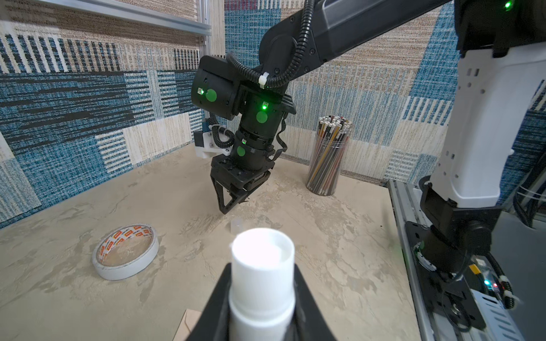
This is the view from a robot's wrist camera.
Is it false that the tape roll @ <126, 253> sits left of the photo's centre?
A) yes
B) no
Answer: B
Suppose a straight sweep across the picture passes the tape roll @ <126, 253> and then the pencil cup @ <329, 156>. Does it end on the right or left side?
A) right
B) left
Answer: A
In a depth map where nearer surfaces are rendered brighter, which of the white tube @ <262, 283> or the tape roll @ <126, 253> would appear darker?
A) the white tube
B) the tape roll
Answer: B
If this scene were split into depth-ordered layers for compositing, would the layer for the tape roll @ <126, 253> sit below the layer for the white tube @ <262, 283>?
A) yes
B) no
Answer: A
